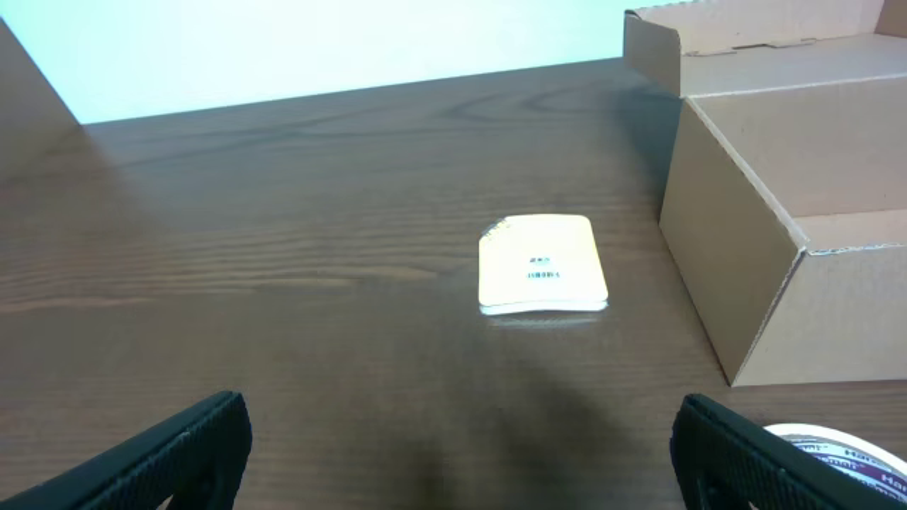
I need to line up with the box at (785, 68). How far sideways?
About 21.8 cm to the right.
What's the remaining forward stroke to the box at (785, 68)?
25.6 cm more.
In camera terms, does the TCP go up or down to point at the box at (785, 68)?
Up, in its own frame.
